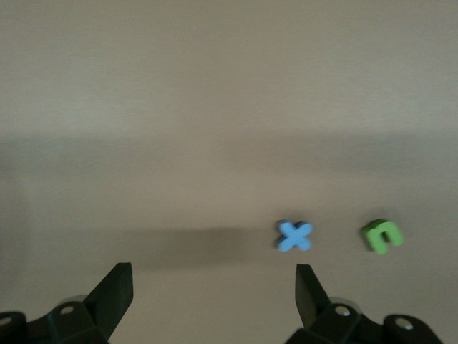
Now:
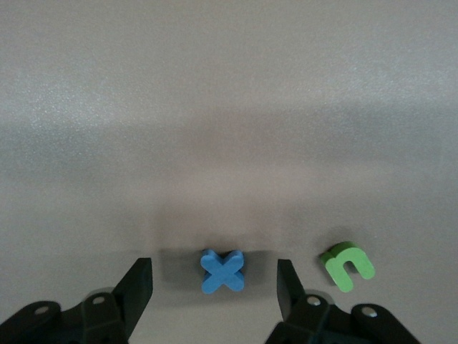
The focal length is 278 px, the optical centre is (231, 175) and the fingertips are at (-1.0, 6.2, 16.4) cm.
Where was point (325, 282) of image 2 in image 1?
[365, 249]
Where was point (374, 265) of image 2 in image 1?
[402, 236]
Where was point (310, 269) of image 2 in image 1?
[353, 238]
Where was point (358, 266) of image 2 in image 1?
[392, 235]
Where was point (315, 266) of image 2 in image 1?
[357, 235]
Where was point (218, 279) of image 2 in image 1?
[292, 241]
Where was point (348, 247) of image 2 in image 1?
[384, 222]
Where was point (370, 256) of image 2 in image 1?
[399, 229]
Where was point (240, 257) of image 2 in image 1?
[308, 225]
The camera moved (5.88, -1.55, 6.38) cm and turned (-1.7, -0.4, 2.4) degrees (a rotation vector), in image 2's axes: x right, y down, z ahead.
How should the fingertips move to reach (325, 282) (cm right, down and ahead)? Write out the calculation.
Same point in image 1: (365, 249)
Lens distortion: small
With the camera's turn undone = (365, 249) rotated by (1.7, 0.4, -2.4) degrees = (369, 235)
Parallax in y = 235 - 282 = -47 px
Pixels from centre = 235 - 175 = 60 px
Depth = (focal length * move down - pixels from centre * move ahead) / parallax = (278 * (-1.55) - 60 * 6.38) / (-47) = (-430.9 - 382.8) / (-47) = -813.7 / (-47) = 17.3 cm
Right of the camera = (x - centre x) * depth / focal length = (325 - 231) * 17.3 / 278 = 5.8 cm
Down from the camera = (y - centre y) * depth / focal length = (282 - 175) * 17.3 / 278 = 6.7 cm
From the fingertips = (right, down, depth) - fingertips = (5.8, 6.7, 17.3) - (-1.0, 6.2, 16.4) = (6.8, 0.5, 0.9) cm
If I closed now, would that point be between the fingertips? no
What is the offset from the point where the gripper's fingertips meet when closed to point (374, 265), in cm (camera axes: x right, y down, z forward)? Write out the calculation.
Same point in image 1: (402, 236)
Lens distortion: small
With the camera's turn undone = (402, 236) rotated by (1.7, 0.4, -2.4) degrees = (406, 220)
Parallax in y = 220 - 265 = -45 px
Pixels from centre = 220 - 175 = 45 px
Depth = (focal length * move down - pixels from centre * move ahead) / parallax = (278 * (-1.55) - 45 * 6.38) / (-45) = (-430.9 - 287.1) / (-45) = -718 / (-45) = 16.0 cm
Right of the camera = (x - centre x) * depth / focal length = (374 - 231) * 16.0 / 278 = 8.2 cm
Down from the camera = (y - centre y) * depth / focal length = (265 - 175) * 16.0 / 278 = 5.2 cm
From the fingertips = (right, down, depth) - fingertips = (8.2, 5.2, 16.0) - (-1.0, 6.2, 16.4) = (9.2, -1.0, -0.4) cm
If I closed now, would that point be between the fingertips? no
